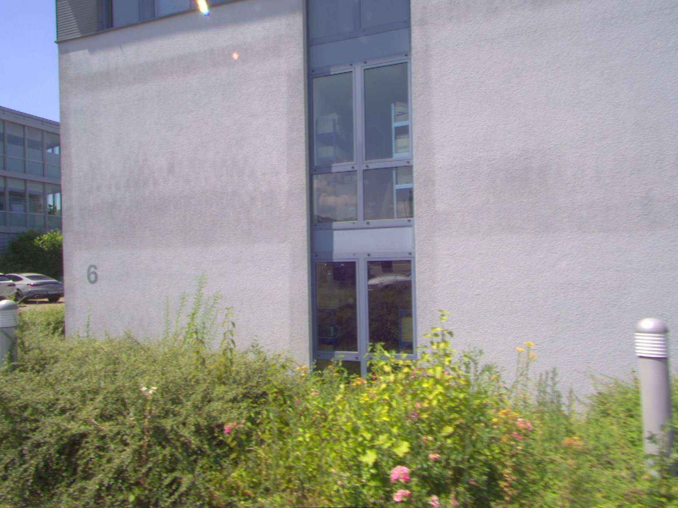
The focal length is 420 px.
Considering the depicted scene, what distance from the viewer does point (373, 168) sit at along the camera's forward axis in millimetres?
7158

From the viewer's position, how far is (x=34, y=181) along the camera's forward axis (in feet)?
96.3

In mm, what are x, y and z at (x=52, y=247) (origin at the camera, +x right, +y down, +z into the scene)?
(-18035, -359, 26193)

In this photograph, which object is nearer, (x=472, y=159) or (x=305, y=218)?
(x=472, y=159)

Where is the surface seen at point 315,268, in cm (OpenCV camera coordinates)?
(-41, 25, 750)

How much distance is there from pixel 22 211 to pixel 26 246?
14.7 feet

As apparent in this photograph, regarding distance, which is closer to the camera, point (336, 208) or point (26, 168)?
point (336, 208)

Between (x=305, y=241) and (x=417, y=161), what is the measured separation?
7.60ft

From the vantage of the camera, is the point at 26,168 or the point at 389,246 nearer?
the point at 389,246

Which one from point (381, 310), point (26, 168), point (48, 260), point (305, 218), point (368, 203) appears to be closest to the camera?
point (305, 218)

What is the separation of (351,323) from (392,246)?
2262 millimetres

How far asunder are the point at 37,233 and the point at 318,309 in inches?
1054

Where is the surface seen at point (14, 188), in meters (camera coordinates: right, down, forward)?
(-23.13, -4.50, 29.69)

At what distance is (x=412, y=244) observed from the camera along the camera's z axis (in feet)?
22.8

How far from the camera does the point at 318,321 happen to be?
760cm

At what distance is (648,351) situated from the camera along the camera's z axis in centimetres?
578

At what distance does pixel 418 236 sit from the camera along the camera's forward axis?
6.78m

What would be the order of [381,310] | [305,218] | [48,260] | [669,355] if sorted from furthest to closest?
[48,260]
[381,310]
[305,218]
[669,355]

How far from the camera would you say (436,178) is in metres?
6.70

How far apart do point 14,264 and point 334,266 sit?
2549 centimetres

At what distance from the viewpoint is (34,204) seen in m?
33.6

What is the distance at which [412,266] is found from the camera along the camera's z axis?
22.7 ft

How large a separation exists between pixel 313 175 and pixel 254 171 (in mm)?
1128
